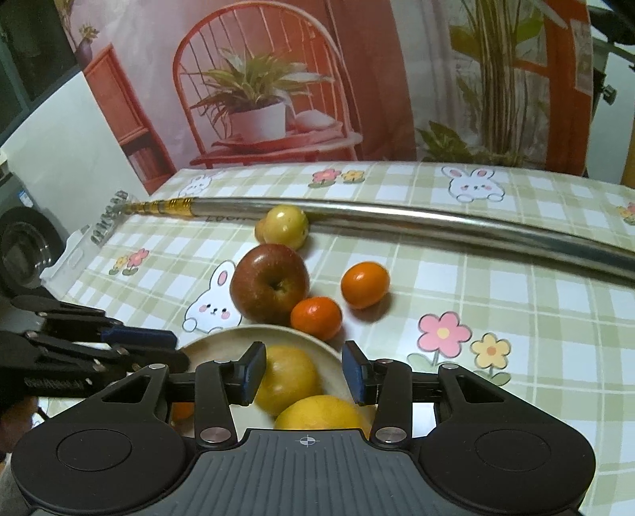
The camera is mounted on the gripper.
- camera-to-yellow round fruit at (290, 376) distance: 17 cm
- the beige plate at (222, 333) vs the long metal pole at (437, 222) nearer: the beige plate
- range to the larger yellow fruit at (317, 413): 13 cm
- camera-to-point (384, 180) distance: 38 cm
